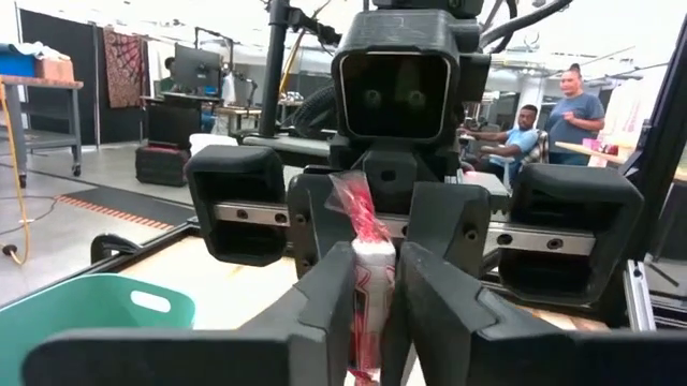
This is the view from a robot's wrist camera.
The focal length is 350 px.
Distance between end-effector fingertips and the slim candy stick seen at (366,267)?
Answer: 11 millimeters
